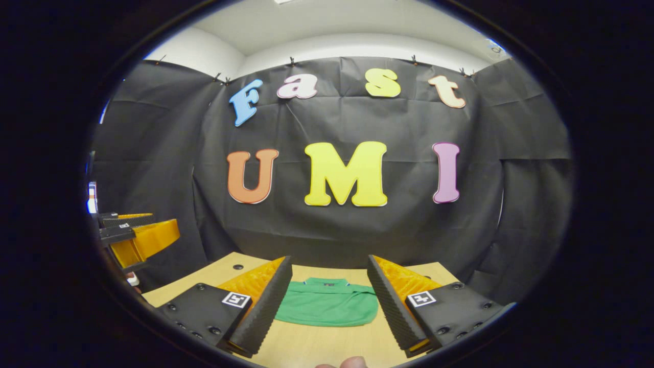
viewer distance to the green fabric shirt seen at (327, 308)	15.5 inches
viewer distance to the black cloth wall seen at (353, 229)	26.3 inches
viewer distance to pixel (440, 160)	23.4 inches
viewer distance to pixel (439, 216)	23.7 inches
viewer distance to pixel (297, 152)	28.6 inches
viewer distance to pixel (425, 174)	24.3 inches
